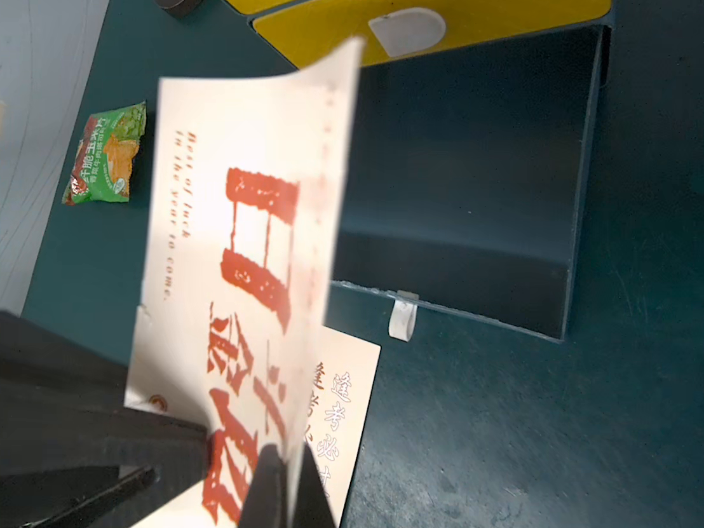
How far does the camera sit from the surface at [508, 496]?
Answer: 11.8 inches
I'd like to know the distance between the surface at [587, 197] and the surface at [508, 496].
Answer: 7.2 inches
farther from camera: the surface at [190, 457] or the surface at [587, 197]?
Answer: the surface at [587, 197]
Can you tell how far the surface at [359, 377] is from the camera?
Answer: 13.7 inches
